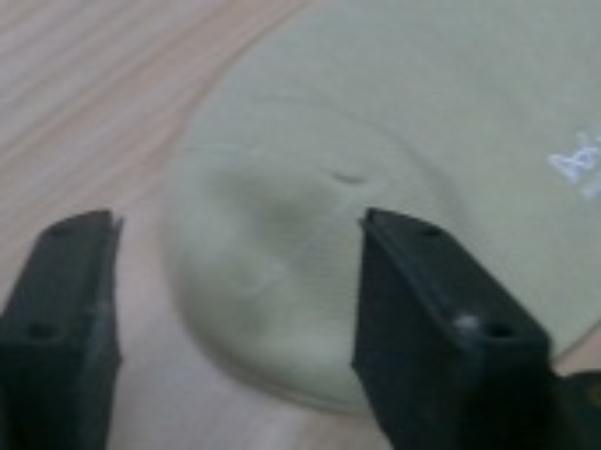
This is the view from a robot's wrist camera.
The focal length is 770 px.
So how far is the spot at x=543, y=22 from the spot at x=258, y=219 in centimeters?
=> The vector from the spot at x=543, y=22 to the spot at x=258, y=219 has a length of 8.1 cm.
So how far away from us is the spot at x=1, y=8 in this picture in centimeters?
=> In this image, the depth of the spot at x=1, y=8 is roughly 15.7 cm.
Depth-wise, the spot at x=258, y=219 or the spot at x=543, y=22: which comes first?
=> Of the spot at x=258, y=219 and the spot at x=543, y=22, nearest the camera position is the spot at x=258, y=219.
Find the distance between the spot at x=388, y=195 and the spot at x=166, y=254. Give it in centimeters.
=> Taking depth into account, the spot at x=388, y=195 and the spot at x=166, y=254 are 4.4 cm apart.
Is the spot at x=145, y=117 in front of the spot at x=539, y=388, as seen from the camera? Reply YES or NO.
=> NO.
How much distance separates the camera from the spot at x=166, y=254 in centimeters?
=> The distance between the camera and the spot at x=166, y=254 comes out to 13.8 cm.
